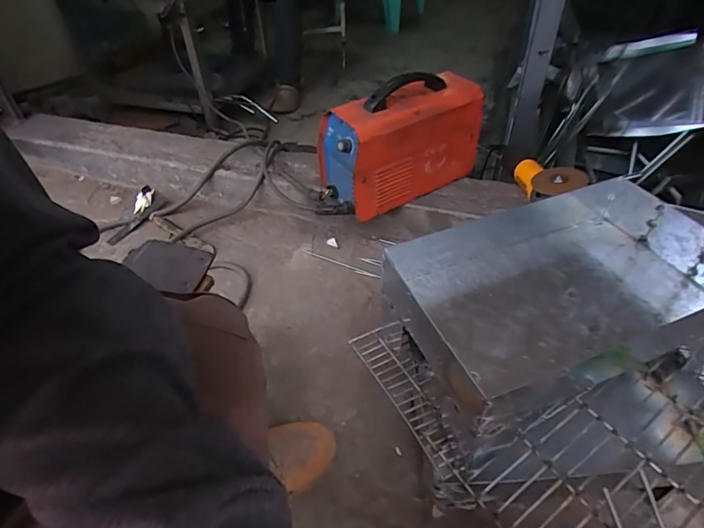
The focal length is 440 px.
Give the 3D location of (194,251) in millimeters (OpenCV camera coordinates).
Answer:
(-208, -17, 586)

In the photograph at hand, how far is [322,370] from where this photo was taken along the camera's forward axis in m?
0.808

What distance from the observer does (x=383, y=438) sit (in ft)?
2.321

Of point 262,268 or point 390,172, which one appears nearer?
point 390,172

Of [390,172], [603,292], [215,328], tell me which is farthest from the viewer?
[390,172]

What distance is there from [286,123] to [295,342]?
151.0 cm

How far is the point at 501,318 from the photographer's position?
0.526 meters

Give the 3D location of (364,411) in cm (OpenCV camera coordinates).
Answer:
(2.1, 24.7, 74.2)

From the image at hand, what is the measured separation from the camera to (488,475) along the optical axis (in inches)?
19.57

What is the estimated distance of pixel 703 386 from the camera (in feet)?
1.847

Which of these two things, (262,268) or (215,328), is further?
(262,268)

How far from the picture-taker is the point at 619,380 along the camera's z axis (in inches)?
22.57

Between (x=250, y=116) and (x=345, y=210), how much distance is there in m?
1.209

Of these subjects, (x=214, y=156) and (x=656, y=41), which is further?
(x=656, y=41)

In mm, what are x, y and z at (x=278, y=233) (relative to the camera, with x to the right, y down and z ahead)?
(-178, -73, 1065)

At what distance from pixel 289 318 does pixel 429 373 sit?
0.378m

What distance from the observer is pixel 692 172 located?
4.264 ft

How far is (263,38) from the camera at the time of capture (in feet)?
7.329

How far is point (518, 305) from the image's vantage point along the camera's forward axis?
0.537m

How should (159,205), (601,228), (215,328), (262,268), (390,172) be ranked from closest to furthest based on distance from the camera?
(215,328) → (601,228) → (390,172) → (262,268) → (159,205)

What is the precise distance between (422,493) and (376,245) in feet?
1.774

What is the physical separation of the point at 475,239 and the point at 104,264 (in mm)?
461

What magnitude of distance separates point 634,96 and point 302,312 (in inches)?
59.06
